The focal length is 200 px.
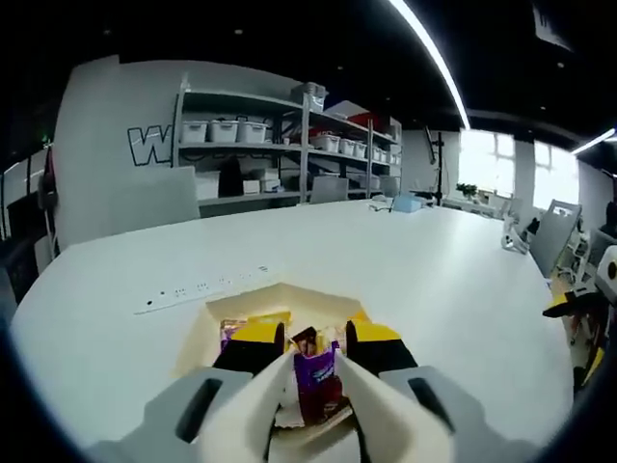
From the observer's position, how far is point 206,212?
232.1cm

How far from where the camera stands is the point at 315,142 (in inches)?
105.75

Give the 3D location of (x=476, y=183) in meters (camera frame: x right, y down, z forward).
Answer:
(4.169, -1.244, 3.851)

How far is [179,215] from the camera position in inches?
30.94

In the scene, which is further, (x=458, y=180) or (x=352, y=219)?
(x=458, y=180)

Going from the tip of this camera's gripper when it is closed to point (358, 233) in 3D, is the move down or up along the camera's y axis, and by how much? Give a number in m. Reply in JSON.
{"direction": "up", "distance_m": 0.046}

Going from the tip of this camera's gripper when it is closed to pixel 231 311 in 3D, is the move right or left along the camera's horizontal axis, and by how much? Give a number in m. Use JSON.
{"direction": "left", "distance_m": 0.098}

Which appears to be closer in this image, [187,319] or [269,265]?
[187,319]

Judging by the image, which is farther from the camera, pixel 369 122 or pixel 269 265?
pixel 369 122

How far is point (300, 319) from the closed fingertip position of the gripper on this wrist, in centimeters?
12.8

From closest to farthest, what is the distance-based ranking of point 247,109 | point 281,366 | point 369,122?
point 281,366 → point 247,109 → point 369,122

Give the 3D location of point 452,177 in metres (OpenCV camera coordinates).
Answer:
(3.690, -1.470, 4.337)

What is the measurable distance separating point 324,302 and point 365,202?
1263mm

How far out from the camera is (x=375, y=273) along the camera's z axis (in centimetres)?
37.8

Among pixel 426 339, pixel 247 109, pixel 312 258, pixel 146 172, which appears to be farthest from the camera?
pixel 247 109

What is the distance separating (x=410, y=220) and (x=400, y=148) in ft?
13.625

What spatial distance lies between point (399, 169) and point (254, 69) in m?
3.746

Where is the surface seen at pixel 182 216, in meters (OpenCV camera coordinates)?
(-0.593, -0.073, 0.791)

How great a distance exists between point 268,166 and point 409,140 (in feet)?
14.176

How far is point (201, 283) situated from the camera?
313mm

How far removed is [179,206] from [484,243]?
1.265 metres

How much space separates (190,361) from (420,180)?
5809mm

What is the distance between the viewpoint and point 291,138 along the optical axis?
2720 millimetres

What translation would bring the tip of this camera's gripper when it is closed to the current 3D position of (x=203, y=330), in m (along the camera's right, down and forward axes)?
(-0.117, 0.057, 0.058)

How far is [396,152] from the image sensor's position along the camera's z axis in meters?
4.224

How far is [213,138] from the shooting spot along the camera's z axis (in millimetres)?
1606

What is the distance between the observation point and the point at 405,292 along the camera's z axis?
308 mm
